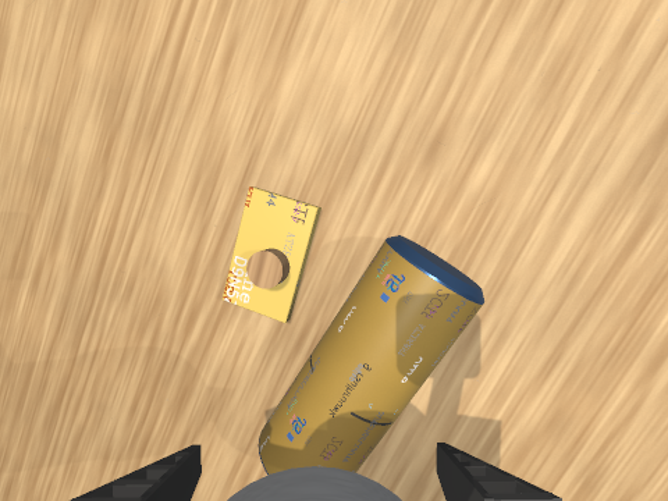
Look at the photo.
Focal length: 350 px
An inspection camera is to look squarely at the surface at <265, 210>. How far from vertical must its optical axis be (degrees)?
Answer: 0
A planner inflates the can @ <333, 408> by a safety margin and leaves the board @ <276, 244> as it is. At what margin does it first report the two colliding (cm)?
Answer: 2.6
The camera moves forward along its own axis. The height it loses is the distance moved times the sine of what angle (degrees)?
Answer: 76
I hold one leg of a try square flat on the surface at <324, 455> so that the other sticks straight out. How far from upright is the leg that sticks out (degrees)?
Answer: 10
